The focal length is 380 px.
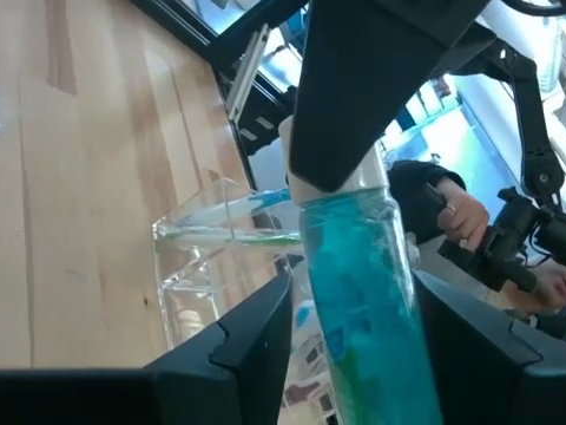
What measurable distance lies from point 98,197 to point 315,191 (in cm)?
25.6

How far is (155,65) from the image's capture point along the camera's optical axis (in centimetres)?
46.4

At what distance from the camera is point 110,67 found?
38.8cm

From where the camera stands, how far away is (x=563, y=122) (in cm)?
408.2

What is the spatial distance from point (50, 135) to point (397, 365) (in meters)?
0.299

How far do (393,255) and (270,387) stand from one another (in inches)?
1.44

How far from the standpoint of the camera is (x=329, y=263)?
80 mm

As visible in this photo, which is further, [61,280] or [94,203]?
[94,203]

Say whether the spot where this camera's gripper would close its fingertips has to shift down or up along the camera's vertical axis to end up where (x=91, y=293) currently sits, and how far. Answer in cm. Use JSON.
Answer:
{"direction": "down", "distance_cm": 3.1}

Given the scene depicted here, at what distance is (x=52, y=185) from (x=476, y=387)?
0.283m

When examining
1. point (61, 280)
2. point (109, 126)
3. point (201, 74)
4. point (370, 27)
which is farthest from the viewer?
point (201, 74)

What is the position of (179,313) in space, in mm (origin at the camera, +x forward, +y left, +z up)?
(305, 79, -78)

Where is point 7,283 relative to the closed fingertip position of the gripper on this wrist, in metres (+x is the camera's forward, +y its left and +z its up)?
(0.109, 0.167, -0.018)

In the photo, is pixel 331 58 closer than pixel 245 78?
Yes

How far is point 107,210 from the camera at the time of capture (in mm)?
298

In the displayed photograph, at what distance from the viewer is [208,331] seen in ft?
0.233

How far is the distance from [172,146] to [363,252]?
365mm

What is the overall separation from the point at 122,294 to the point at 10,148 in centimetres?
11.7

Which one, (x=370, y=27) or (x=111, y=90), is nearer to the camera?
(x=370, y=27)

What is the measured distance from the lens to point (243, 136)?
75.4cm

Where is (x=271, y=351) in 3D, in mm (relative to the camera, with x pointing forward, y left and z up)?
(76, 2, -28)

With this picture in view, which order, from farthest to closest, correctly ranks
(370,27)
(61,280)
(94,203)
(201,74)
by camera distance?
(201,74), (94,203), (61,280), (370,27)

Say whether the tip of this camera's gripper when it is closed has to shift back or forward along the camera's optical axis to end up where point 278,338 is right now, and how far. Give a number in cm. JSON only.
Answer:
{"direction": "back", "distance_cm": 2.5}

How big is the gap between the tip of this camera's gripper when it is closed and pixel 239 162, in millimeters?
434

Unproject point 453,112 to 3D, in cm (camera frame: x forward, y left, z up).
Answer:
(417.4, -193.7, 113.4)

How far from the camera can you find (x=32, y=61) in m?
0.311

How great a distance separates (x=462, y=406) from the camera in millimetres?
72
